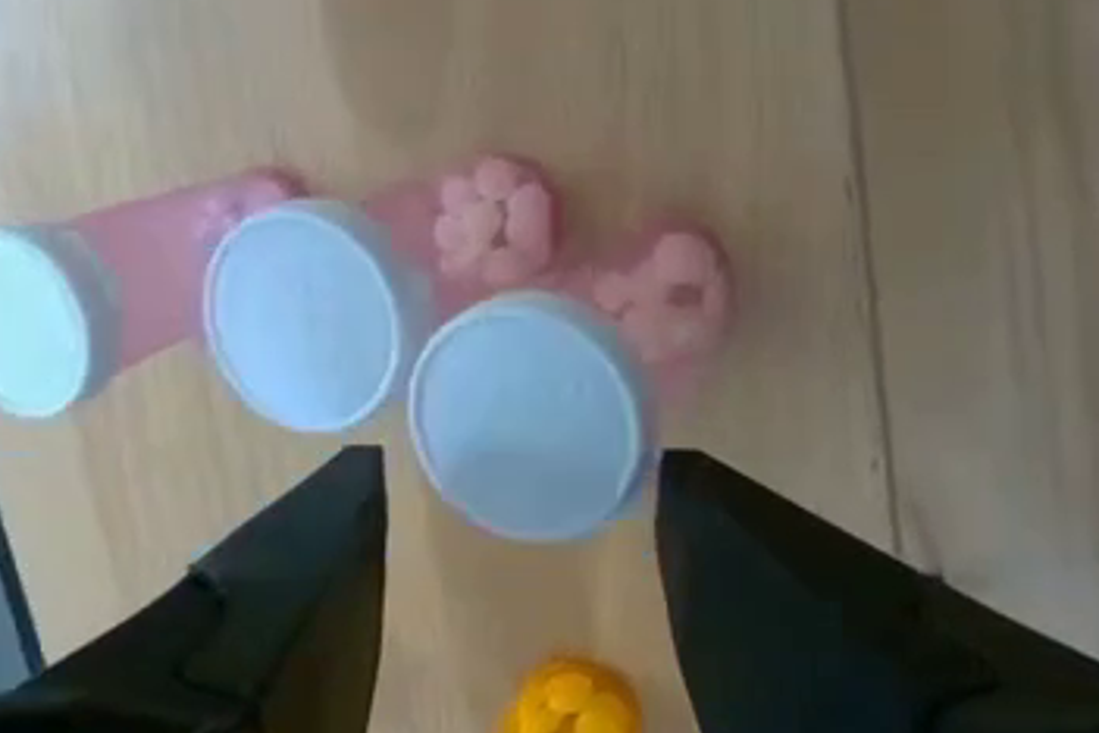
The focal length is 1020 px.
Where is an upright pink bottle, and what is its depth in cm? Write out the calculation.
Position in the image: (530, 405)
Edges: (540, 288), (631, 501)
Apparent size = √((631 - 540)² + (501 - 288)²) = 232 px
True size ≈ 2.3 cm
Distance from the camera = focal length × true size / apparent size = 1020 × 2.3 / 232 = 10.1 cm
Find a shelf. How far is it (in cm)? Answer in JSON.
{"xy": [1006, 123], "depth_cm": 26.0}
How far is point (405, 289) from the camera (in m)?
0.11
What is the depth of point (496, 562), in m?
0.19
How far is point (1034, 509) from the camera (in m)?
0.28
